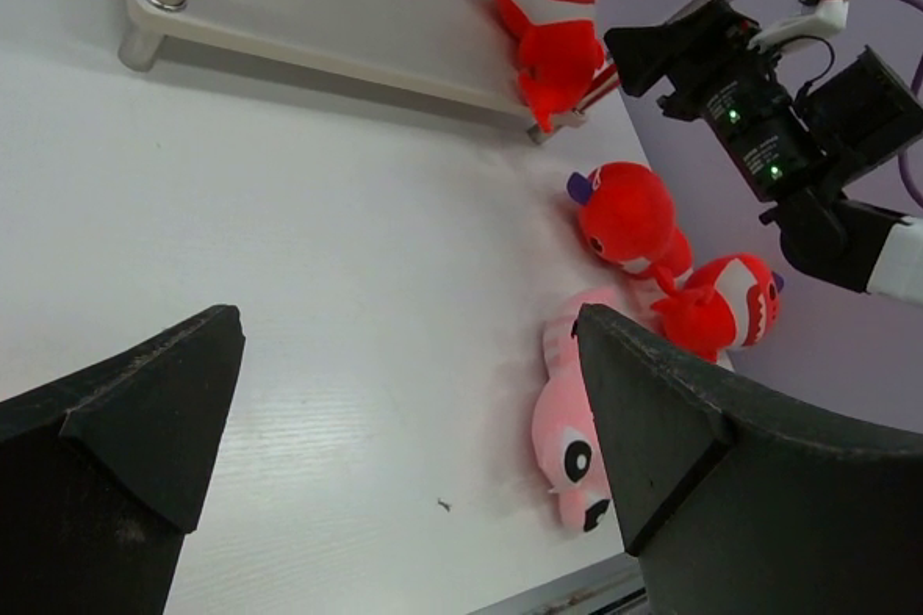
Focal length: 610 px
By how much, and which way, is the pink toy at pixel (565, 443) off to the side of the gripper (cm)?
right: 10.2
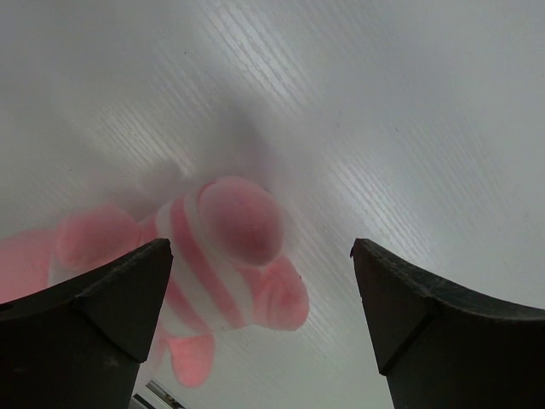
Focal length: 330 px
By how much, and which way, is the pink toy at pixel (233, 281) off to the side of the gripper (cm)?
left: 1.5
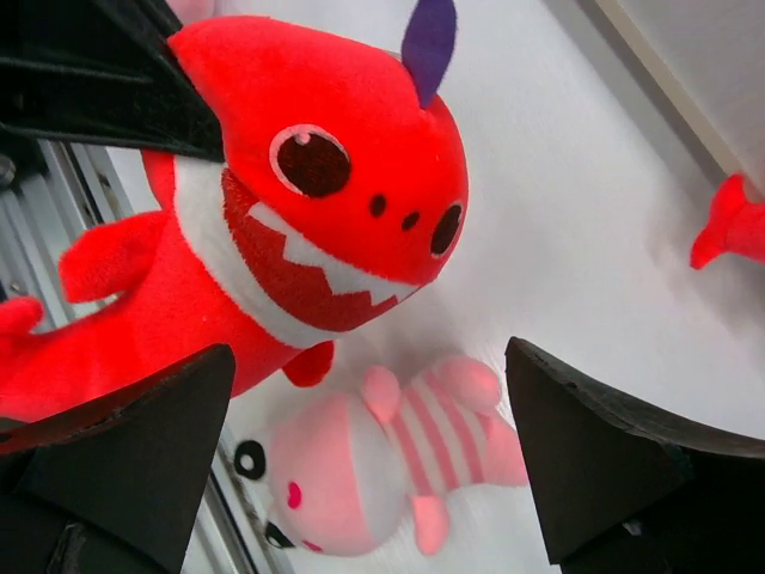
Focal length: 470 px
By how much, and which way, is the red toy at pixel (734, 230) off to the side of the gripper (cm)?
right: 22.9
